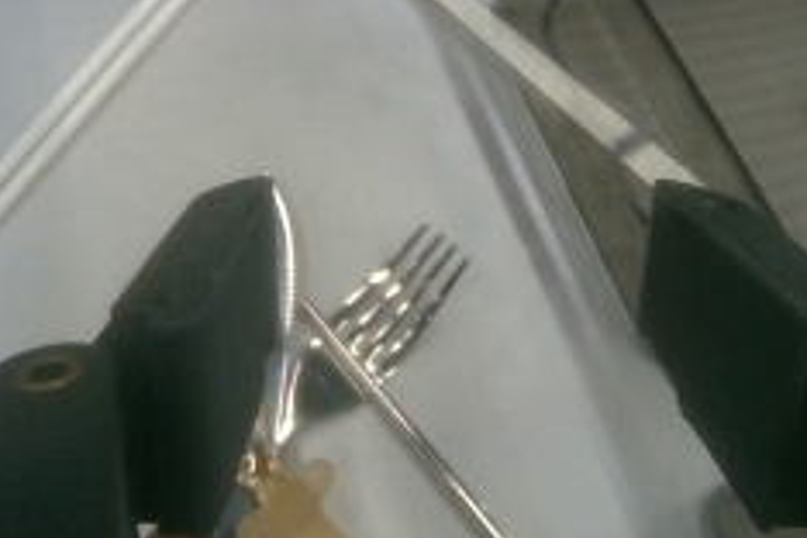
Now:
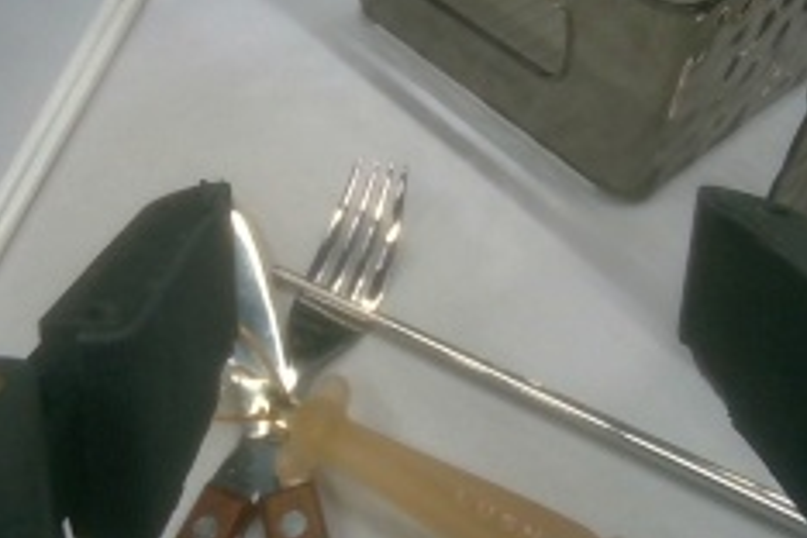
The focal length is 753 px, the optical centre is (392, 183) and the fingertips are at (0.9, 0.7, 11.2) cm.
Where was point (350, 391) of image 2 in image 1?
[332, 480]
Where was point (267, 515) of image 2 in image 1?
out of view
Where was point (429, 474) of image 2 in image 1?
out of view
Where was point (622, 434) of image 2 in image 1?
out of view
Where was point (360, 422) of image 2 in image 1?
[329, 516]
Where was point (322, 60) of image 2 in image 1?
[425, 63]
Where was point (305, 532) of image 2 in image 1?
out of view
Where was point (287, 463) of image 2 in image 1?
[250, 530]
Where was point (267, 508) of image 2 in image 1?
out of view
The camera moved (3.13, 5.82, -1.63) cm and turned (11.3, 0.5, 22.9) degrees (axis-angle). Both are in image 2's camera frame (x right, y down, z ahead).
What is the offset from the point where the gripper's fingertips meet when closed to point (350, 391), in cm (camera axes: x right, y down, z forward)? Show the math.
In image 1: (332, 480)
Lens distortion: small
Corrected for the turn = (332, 480) rotated by (-11.3, -0.5, -22.9) degrees = (484, 666)
Parallax in y = 666 - 391 = 275 px
Pixels from centre = 666 - 183 = 483 px
Depth = (focal length × move down - pixels from centre × move ahead) / parallax = (753 × 5.82 - 483 × (-1.63)) / 275 = (4382.46 - (-787.29)) / 275 = 5169.75 / 275 = 18.8 cm
Right of the camera = (x - centre x) × depth / focal length = (350 - 392) × 18.8 / 753 = -1.0 cm
Down from the camera = (y - centre y) × depth / focal length = (391 - 183) × 18.8 / 753 = 5.2 cm
Offset = (right, down, depth) - fingertips = (-1.0, 5.2, 18.8) - (0.9, 0.7, 11.2) = (-1.9, 4.5, 7.6) cm
Is that point where the fingertips would close? no
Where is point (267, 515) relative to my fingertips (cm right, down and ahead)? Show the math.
In image 1: out of view, so can't triangulate
Estimated depth ≈ 16.9 cm
Right of the camera = (x - centre x) × depth / focal length = (267 - 392) × 16.9 / 753 = -2.8 cm
Down from the camera = (y - centre y) × depth / focal length = (515 - 183) × 16.9 / 753 = 7.5 cm
Offset = (right, down, depth) - fingertips = (-2.8, 7.5, 16.9) - (0.9, 0.7, 11.2) = (-3.7, 6.8, 5.7) cm
Is that point where the fingertips would close? no
